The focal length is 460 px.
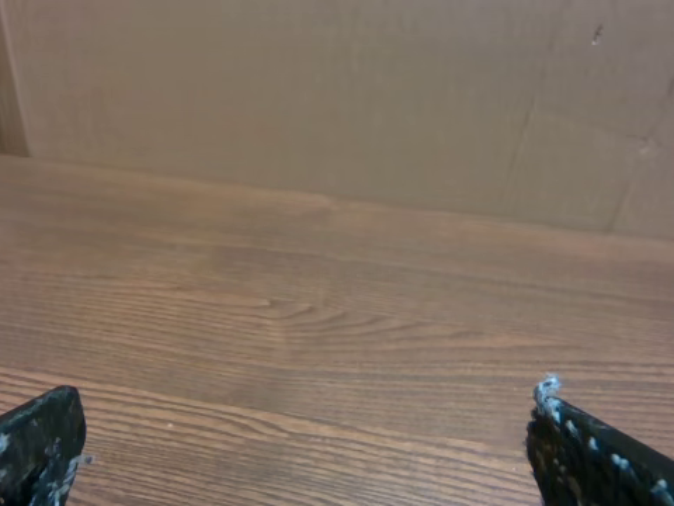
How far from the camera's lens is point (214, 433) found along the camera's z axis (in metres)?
0.280

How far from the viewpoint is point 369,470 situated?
27.1 cm

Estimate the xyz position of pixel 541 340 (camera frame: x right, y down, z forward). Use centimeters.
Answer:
(17.4, 7.5, 39.7)

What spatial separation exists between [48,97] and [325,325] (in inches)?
20.35

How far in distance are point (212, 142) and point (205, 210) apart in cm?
11.4

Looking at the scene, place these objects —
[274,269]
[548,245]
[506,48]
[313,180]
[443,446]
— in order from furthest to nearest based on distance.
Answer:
1. [313,180]
2. [548,245]
3. [506,48]
4. [274,269]
5. [443,446]

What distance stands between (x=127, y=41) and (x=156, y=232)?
0.851 ft

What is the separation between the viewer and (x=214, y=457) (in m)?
0.266

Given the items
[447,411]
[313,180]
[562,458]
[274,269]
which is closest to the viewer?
[562,458]

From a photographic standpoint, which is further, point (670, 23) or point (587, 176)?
point (587, 176)

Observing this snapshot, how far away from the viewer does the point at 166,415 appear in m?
0.287

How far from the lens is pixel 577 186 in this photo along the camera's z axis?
59.4cm

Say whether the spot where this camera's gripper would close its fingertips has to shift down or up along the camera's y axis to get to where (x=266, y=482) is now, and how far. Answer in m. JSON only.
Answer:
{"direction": "down", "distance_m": 0.097}

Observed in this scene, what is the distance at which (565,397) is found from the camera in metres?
0.342

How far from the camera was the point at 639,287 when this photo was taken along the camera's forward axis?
49.4 centimetres

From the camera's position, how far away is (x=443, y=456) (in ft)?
0.938

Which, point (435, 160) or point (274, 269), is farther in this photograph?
point (435, 160)

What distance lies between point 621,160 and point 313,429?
512 mm

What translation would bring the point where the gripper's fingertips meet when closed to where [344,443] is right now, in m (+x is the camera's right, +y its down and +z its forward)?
(0.010, 0.085, 0.190)

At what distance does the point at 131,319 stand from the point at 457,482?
0.268 meters

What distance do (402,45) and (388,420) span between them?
42.1 cm

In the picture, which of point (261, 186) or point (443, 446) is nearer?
point (443, 446)

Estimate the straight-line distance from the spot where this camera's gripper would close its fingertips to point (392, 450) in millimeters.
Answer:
213

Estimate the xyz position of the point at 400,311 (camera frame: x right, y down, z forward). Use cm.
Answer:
(5.6, 5.2, 41.2)

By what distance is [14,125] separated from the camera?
2.041 feet

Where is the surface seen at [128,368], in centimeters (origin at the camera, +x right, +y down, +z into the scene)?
(-14.9, 8.2, 31.6)

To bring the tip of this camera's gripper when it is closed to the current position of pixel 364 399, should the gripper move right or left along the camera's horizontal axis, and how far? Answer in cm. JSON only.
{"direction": "right", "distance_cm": 2.5}
